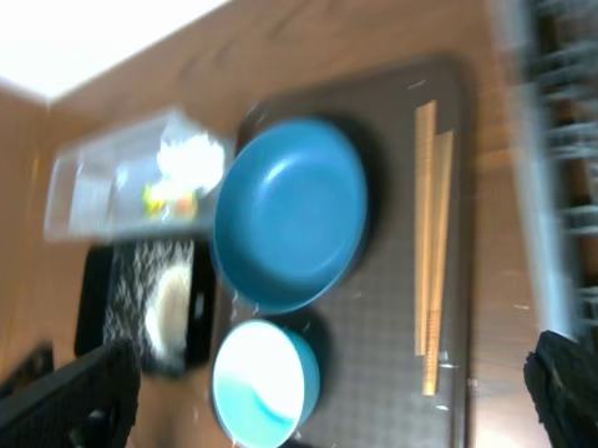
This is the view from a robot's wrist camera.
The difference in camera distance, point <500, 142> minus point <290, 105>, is -157 millimeters.
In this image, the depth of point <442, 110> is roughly 380 millimeters.
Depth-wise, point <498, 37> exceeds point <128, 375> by 265 millimeters.
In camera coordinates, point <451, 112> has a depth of 373 millimeters.
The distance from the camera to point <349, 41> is 468 millimeters.
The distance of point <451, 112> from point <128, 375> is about 362 millimeters.
